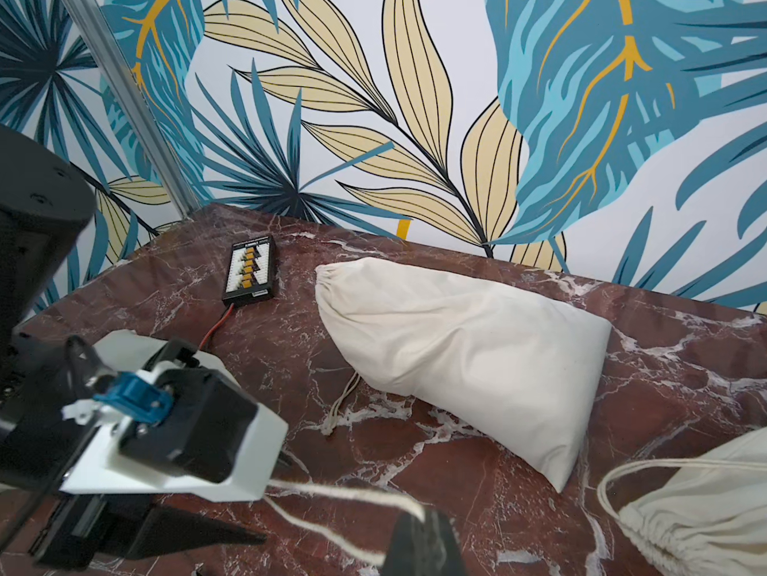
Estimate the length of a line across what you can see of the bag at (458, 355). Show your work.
True size ≈ 25.8 cm
Opposite edges: (316, 298), (591, 409)
Apparent size = √((591 − 316)² + (409 − 298)²) = 297 px
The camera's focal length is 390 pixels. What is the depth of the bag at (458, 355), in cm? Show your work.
Depth = focal length × true size ÷ apparent size = 390 × 25.8 ÷ 297 = 33.9 cm
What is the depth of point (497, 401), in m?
0.33
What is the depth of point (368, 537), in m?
0.32
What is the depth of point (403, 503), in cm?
33.9
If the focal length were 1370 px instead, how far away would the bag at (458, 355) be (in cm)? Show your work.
Depth = focal length × true size ÷ apparent size = 1370 × 25.8 ÷ 297 = 119.0 cm
